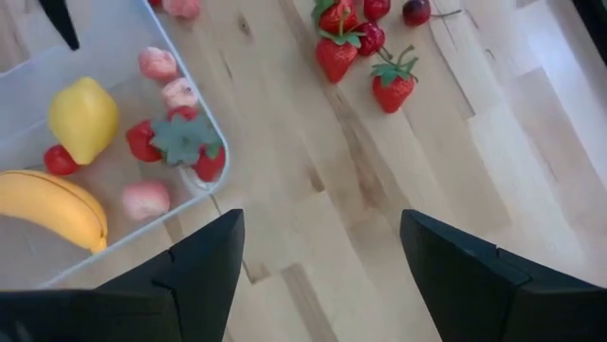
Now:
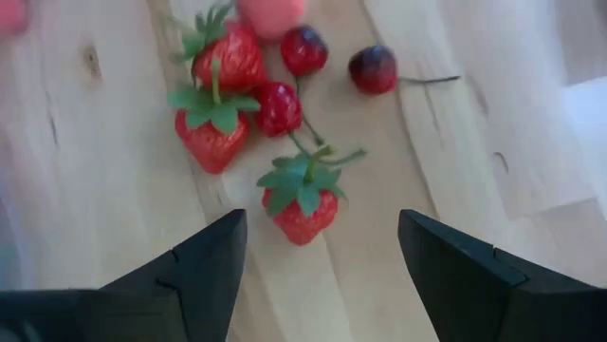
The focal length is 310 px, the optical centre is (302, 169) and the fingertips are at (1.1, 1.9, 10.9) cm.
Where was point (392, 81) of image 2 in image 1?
[428, 15]
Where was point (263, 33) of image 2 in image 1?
out of view
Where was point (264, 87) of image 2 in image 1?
[360, 26]
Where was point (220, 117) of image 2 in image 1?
[350, 39]
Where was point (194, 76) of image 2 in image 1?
[320, 24]
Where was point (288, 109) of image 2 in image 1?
[378, 35]
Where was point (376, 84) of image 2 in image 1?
[421, 17]
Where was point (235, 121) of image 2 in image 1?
[358, 41]
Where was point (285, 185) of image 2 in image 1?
[388, 72]
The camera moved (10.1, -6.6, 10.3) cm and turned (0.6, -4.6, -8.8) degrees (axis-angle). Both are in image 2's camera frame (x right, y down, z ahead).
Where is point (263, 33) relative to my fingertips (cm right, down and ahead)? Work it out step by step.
Same point in image 1: out of view, so can't triangulate
Depth by eye ≈ 14.2 cm
Right of the camera = (x − centre x) × depth ÷ focal length = (263 − 302) × 14.2 ÷ 310 = -1.8 cm
Down from the camera = (y − centre y) × depth ÷ focal length = (33 − 169) × 14.2 ÷ 310 = -6.2 cm
From the fingertips = (right, down, depth) − fingertips = (-1.8, -6.2, 14.2) − (1.1, 1.9, 10.9) = (-2.9, -8.1, 3.3) cm
Between the fingers? no
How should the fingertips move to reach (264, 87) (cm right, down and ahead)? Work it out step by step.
Same point in image 1: (360, 26)
Lens distortion: small
Corrected for the turn = (360, 26) rotated by (-0.6, 4.6, 8.8) degrees = (407, 40)
Parallax in x = 407 − 264 = 143 px
Pixels from centre = 407 − 302 = 105 px
Depth = (focal length × move right − pixels from centre × move ahead) ÷ parallax = (310 × 10.1 − 105 × 10.3) ÷ 143 = (3131 − 1081.5) ÷ 143 = 2049.5 ÷ 143 = 14.3 cm
Right of the camera = (x − centre x) × depth ÷ focal length = (264 − 302) × 14.3 ÷ 310 = -1.8 cm
Down from the camera = (y − centre y) × depth ÷ focal length = (87 − 169) × 14.3 ÷ 310 = -3.8 cm
From the fingertips = (right, down, depth) − fingertips = (-1.8, -3.8, 14.3) − (1.1, 1.9, 10.9) = (-2.9, -5.7, 3.4) cm
Between the fingers? no
